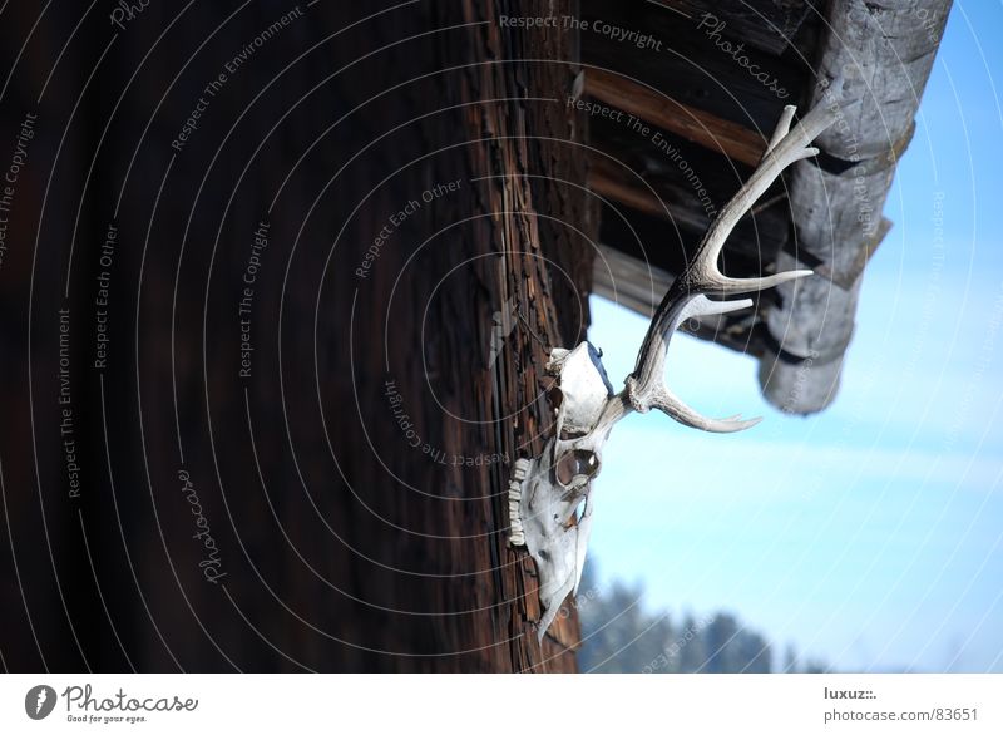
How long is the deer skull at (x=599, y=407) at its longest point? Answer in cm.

86 centimeters

